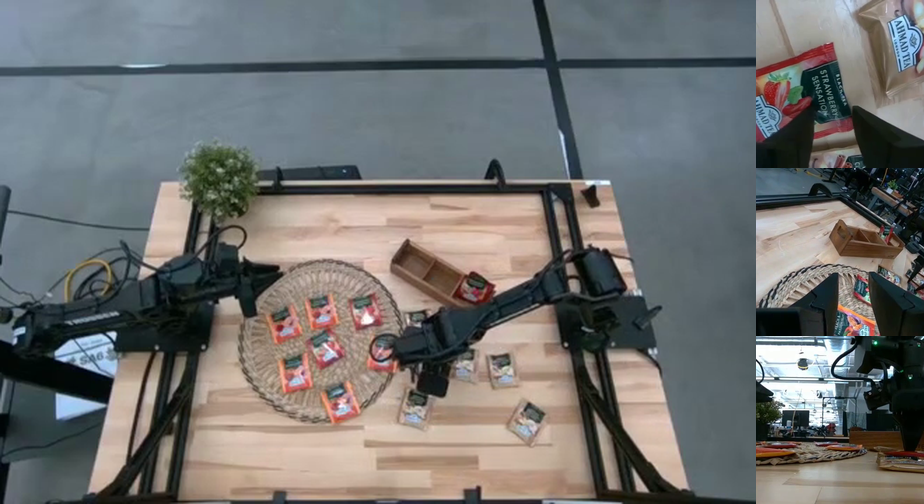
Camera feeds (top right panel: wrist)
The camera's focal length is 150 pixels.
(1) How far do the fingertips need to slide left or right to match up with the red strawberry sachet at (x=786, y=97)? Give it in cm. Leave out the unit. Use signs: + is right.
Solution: -3.1
